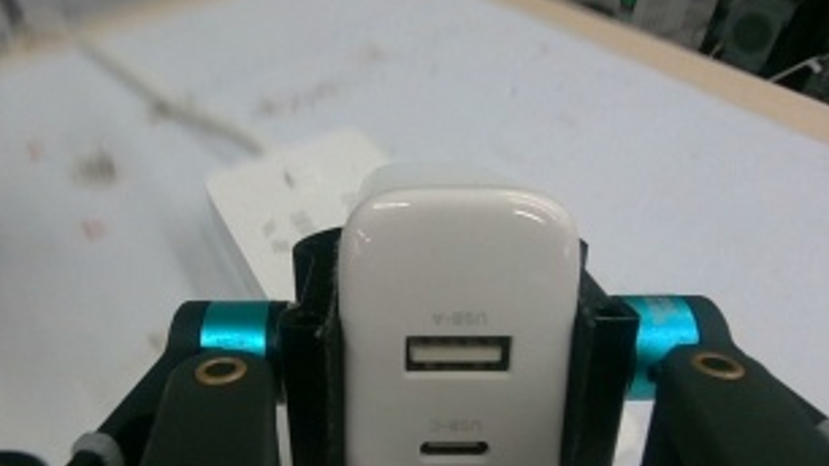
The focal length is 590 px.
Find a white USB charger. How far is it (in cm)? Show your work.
Location: (456, 377)
Endpoints: (345, 365), (567, 365)
Apparent span = 567 - 345 = 222 px
Real span ~ 3.2 cm
Distance = focal length * real span / apparent span = 590 * 3.2 / 222 = 8.5 cm
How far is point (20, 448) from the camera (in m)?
0.23
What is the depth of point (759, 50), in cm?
138.5
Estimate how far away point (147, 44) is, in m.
0.46
